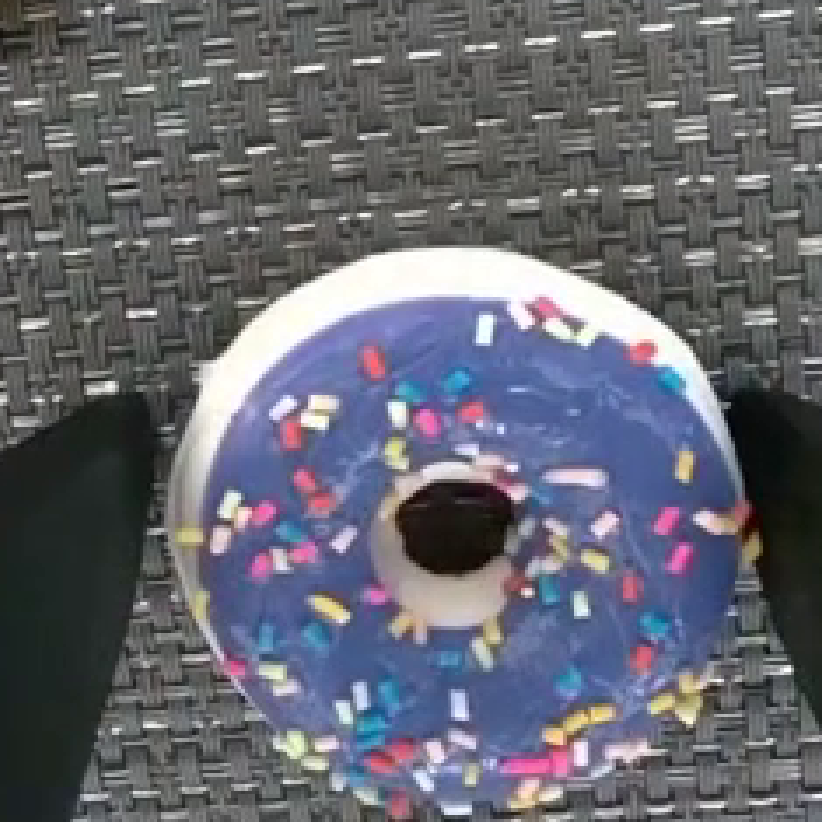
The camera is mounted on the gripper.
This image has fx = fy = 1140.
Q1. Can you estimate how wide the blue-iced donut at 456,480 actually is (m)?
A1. 0.045 m

